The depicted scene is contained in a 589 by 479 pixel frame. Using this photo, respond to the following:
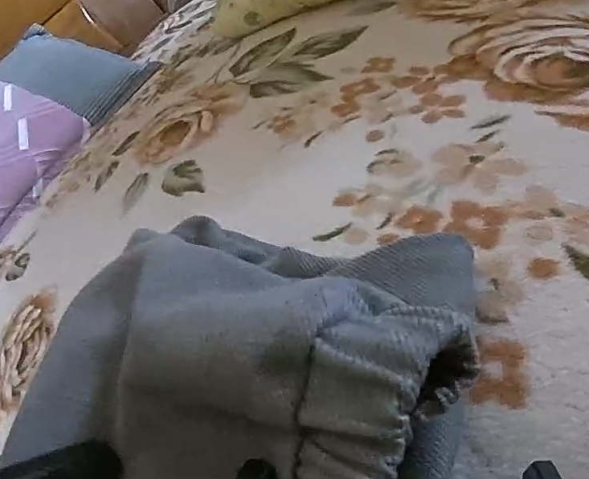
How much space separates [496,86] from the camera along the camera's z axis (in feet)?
0.842

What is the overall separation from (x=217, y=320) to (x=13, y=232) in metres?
0.666

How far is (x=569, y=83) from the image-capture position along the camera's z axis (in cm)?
22.6

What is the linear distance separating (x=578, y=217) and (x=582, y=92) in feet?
0.305

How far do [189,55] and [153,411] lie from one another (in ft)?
2.281

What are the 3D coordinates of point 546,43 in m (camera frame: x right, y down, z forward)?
(0.146, -0.130, 0.263)

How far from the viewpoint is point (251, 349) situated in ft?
0.362

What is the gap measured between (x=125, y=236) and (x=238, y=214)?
0.411ft

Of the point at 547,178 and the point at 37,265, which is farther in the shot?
the point at 37,265

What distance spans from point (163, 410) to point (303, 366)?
0.171 ft

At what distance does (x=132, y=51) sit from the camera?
39.99 inches

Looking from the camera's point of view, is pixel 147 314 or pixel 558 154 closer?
pixel 147 314

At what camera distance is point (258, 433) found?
0.107 meters

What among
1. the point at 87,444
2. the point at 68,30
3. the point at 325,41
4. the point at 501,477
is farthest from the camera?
the point at 68,30

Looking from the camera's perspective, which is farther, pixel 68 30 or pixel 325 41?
pixel 68 30

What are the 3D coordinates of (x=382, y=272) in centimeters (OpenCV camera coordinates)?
(2.7, 1.0, 15.1)

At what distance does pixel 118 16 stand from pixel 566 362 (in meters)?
1.135

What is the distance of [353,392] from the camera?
94 millimetres

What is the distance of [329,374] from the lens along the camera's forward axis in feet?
0.323

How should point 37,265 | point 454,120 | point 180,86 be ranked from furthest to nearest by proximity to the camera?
point 180,86, point 37,265, point 454,120

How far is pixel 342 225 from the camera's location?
23.9cm

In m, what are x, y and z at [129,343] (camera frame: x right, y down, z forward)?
(-0.051, 0.029, 0.143)

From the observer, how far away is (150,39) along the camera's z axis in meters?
0.975
